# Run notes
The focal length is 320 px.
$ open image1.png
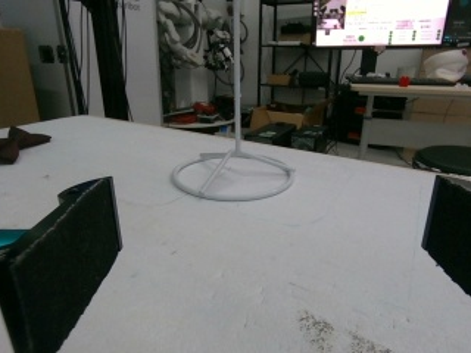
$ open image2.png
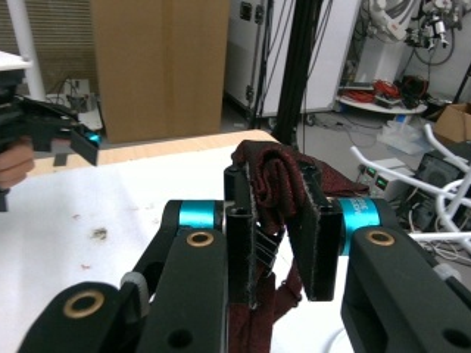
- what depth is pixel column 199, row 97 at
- Approximately 2.10 m
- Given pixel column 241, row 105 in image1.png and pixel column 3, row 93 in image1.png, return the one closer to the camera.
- Pixel column 3, row 93 in image1.png
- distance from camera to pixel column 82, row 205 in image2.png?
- Approximately 0.46 m
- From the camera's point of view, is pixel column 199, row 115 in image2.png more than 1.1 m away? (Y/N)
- Y
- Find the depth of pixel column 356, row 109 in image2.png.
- Approximately 3.05 m
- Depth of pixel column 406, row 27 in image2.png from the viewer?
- Approximately 2.67 m
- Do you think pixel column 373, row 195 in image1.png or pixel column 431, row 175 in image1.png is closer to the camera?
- Pixel column 373, row 195 in image1.png
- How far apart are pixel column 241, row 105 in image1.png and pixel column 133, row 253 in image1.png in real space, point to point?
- Approximately 3.70 m
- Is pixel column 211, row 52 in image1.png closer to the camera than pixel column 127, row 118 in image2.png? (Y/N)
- N
